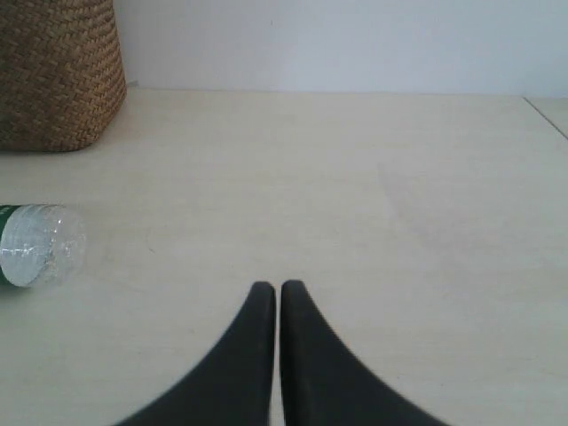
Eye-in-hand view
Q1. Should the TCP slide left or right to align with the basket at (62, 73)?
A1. left

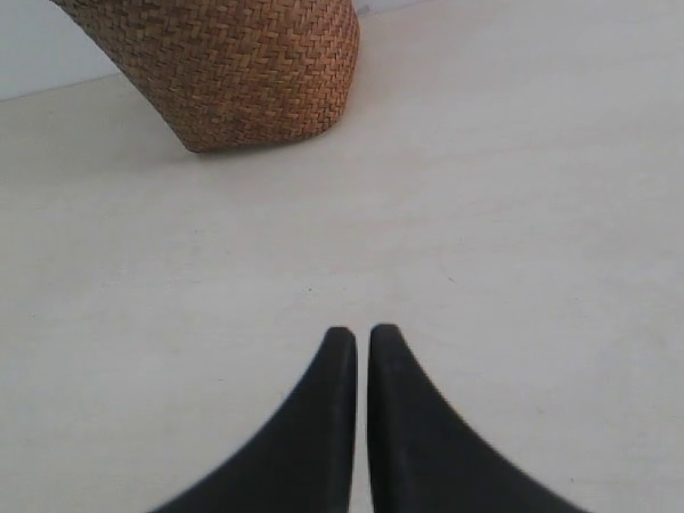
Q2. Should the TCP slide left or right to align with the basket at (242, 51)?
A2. left

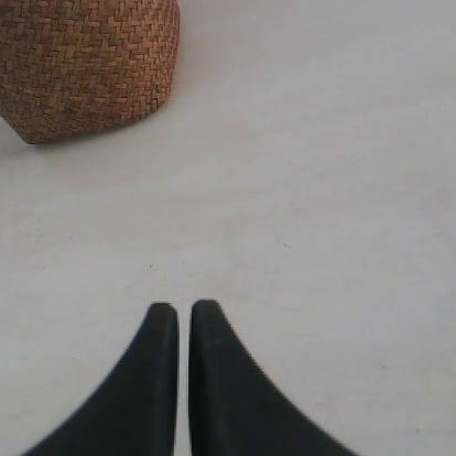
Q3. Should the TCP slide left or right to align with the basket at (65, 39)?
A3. left

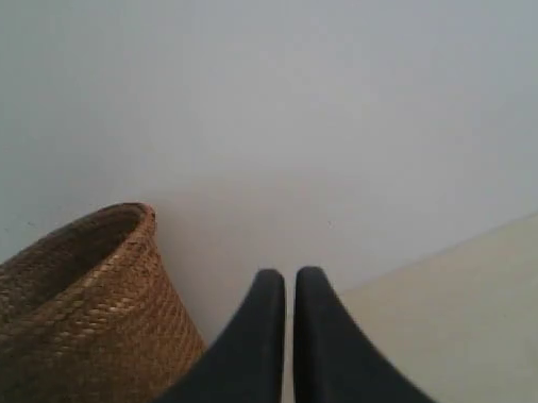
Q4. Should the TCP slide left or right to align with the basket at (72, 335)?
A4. left

